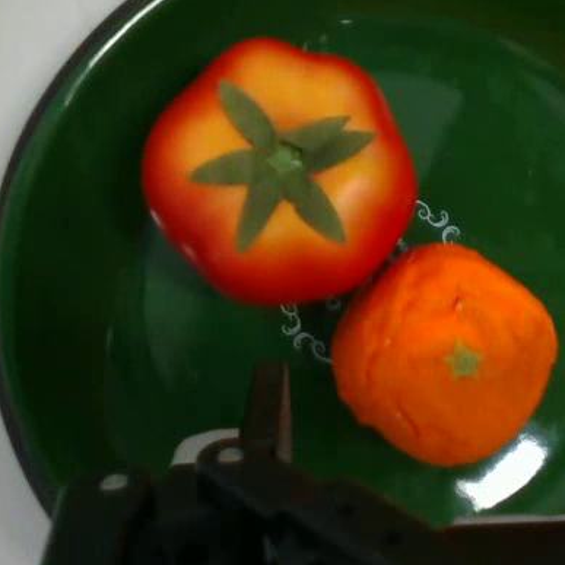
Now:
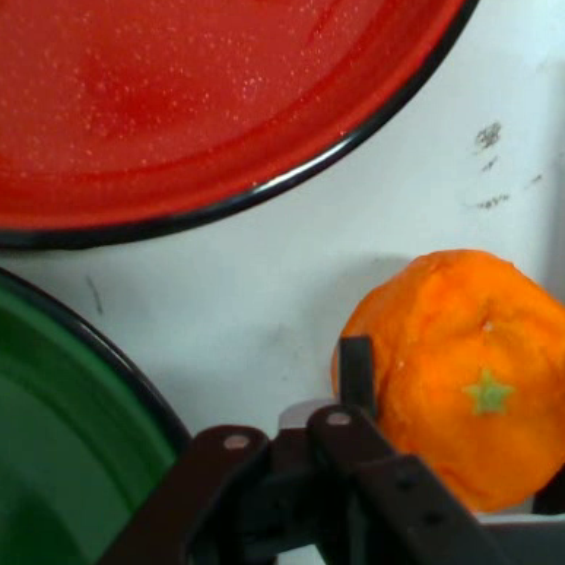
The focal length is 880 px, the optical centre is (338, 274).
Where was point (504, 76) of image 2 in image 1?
out of view
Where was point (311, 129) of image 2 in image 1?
out of view
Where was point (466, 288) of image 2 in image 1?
moved
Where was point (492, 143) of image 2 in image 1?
out of view
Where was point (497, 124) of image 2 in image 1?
out of view
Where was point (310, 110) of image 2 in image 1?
out of view
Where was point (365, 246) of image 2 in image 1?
out of view
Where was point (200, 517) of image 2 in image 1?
on the gripper
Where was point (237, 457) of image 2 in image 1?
on the gripper
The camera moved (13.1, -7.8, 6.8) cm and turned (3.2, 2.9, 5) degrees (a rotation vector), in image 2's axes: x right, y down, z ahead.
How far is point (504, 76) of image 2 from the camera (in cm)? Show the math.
Same point in image 1: out of view, so can't triangulate
Depth by eye ~ 26.1 cm
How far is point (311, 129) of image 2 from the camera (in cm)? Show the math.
Same point in image 1: out of view, so can't triangulate
Depth by eye ~ 23.2 cm
